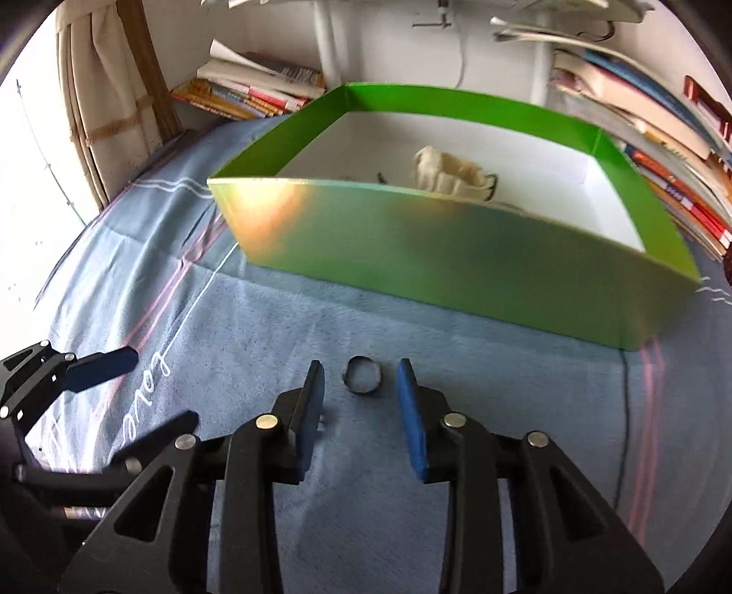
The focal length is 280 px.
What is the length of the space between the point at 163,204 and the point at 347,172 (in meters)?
0.239

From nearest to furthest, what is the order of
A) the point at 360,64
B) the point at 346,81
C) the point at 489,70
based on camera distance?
the point at 489,70 < the point at 360,64 < the point at 346,81

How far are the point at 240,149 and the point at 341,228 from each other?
0.315m

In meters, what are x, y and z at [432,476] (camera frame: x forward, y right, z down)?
(0.064, 0.019, 0.049)

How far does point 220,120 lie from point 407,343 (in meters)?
0.577

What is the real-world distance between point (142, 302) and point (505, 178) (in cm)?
33.4

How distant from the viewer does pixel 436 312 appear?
152 mm

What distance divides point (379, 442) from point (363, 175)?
20.8 centimetres

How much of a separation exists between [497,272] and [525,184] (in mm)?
161

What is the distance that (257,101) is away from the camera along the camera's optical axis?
36.1cm

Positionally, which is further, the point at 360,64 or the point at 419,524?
the point at 360,64

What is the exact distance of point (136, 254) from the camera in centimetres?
22.5

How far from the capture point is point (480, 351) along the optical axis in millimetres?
136

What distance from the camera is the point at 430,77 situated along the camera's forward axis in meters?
0.379

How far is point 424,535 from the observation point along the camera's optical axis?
3.44 inches

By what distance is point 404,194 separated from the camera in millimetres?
100

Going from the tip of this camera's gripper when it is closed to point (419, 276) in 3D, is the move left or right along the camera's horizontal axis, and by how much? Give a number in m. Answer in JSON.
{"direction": "right", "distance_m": 0.027}

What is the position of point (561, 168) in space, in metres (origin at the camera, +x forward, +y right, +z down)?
(0.213, 0.203, -0.131)

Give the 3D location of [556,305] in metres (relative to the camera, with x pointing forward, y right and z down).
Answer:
(0.116, 0.096, 0.004)

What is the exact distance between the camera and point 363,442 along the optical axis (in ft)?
0.384

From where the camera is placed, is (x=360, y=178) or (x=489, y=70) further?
(x=489, y=70)

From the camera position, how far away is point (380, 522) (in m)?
0.094

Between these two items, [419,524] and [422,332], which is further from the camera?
[422,332]

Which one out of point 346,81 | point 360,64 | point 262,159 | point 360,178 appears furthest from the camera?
point 346,81

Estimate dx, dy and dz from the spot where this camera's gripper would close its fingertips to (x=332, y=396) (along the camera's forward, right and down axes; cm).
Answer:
(0.2, -1.5, 1.2)

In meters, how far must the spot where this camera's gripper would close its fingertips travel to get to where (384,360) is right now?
0.016

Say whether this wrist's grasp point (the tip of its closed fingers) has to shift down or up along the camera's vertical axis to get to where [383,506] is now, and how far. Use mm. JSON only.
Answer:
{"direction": "down", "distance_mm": 55}
